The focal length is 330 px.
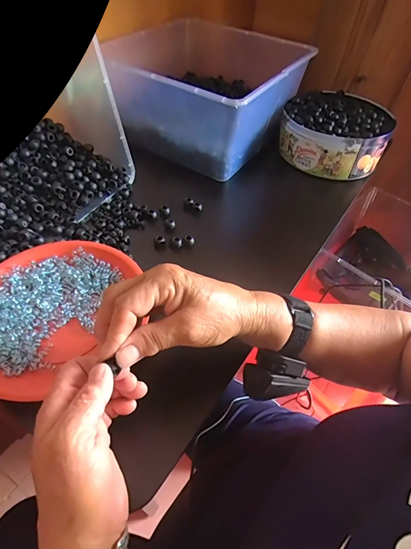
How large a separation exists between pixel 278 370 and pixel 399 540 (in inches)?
6.00

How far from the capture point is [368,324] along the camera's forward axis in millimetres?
321

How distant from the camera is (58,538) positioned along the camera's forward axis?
183mm

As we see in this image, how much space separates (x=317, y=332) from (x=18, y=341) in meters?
0.303

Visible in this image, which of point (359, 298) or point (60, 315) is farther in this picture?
point (359, 298)

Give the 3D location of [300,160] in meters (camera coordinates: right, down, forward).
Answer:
(0.168, -0.203, 0.579)

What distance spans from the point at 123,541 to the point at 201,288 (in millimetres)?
172

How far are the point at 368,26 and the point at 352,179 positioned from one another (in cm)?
31.9

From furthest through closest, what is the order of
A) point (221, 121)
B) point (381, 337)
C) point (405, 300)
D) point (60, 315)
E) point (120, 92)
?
point (405, 300) → point (120, 92) → point (221, 121) → point (60, 315) → point (381, 337)

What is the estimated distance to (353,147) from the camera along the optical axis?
53.4 centimetres

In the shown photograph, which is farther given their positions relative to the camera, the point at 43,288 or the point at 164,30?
the point at 164,30

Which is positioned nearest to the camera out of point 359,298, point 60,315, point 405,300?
point 60,315

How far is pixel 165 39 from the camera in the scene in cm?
63.8

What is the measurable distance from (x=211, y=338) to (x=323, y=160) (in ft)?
1.417

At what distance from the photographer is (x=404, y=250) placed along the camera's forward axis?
0.985 m

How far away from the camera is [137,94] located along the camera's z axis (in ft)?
1.693

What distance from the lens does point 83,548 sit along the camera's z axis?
0.181 meters

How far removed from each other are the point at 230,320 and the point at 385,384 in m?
0.194

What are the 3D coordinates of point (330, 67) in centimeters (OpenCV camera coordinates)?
(27.7, -46.0, 72.3)

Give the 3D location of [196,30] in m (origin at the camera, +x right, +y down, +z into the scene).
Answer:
(-0.020, -0.521, 0.695)

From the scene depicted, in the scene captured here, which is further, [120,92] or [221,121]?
[120,92]

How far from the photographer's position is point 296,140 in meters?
0.562

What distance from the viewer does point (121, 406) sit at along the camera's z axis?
27.6 cm
